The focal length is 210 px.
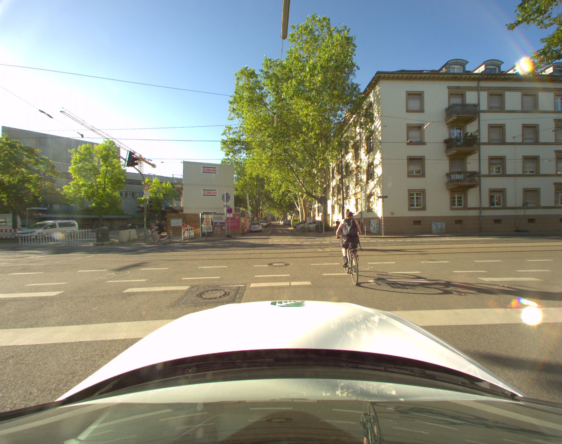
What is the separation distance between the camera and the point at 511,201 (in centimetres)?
2081

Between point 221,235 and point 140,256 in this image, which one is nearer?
point 140,256

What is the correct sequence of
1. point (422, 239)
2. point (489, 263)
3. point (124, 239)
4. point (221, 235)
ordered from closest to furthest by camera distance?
point (489, 263) < point (422, 239) < point (124, 239) < point (221, 235)

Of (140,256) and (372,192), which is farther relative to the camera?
(372,192)

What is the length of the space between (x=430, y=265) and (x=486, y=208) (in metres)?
20.3

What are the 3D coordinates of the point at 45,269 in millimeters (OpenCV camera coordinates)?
(-8444, 1692, 7426)

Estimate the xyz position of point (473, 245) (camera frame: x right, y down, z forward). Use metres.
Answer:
(10.27, 1.35, 11.46)

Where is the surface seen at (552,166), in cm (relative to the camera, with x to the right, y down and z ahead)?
(2674, -534, 2104)

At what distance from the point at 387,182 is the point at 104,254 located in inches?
864

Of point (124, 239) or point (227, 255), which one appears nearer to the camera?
point (227, 255)

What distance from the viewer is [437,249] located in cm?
1023

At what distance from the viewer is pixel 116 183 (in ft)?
120

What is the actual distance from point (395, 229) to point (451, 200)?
249 inches

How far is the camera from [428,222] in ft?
66.8

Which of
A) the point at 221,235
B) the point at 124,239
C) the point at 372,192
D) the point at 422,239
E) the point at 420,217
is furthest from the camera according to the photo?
the point at 221,235

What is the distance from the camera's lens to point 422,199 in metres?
20.6

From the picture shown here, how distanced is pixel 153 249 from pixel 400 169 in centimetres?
2158

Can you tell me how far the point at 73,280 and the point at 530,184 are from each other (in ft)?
112

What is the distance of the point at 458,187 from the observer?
2051cm

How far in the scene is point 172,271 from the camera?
6.67m

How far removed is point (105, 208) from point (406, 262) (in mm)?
45190

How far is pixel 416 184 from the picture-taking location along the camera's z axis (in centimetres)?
2032

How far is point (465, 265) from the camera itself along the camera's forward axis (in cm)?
692
